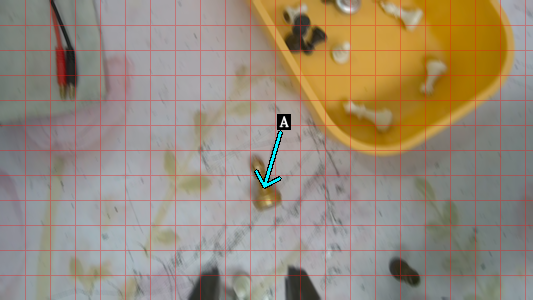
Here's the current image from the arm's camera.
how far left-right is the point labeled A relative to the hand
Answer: right 0.010 m
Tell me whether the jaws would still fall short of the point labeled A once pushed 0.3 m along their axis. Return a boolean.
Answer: false
